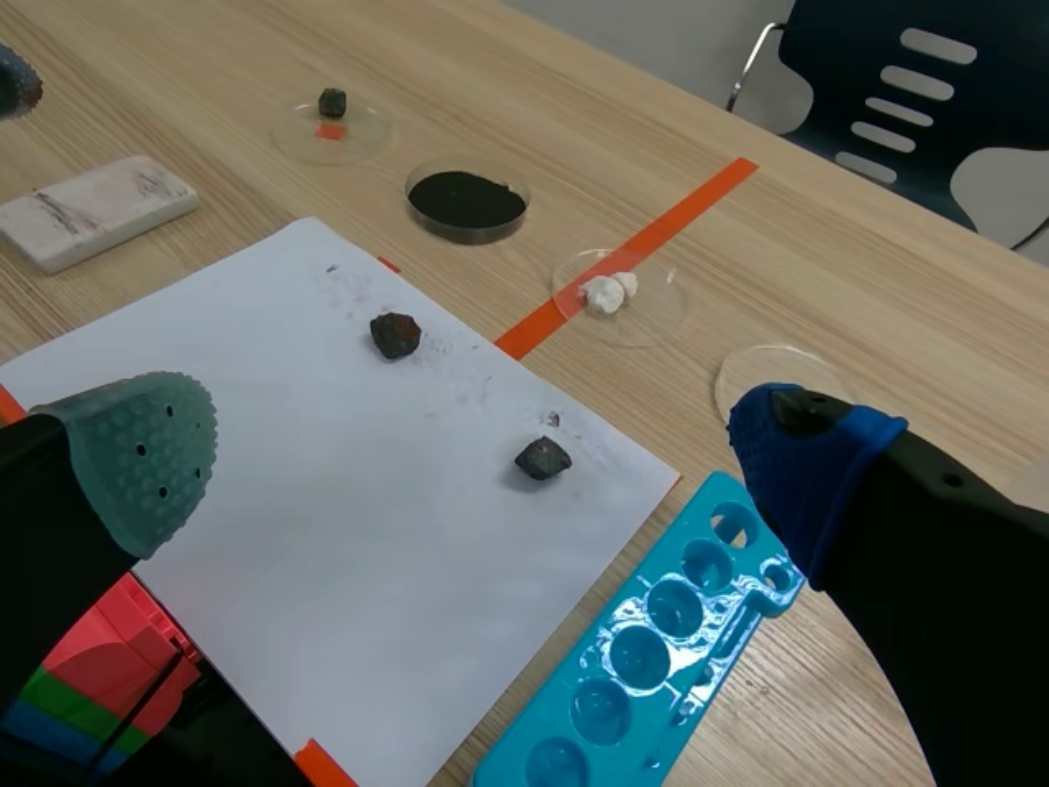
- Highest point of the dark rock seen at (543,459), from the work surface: 0.018 m
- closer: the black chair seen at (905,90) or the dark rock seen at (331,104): the dark rock
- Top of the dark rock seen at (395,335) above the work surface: 0.019 m
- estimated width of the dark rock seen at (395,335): 0.025 m
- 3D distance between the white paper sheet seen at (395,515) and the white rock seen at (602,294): 0.193 m
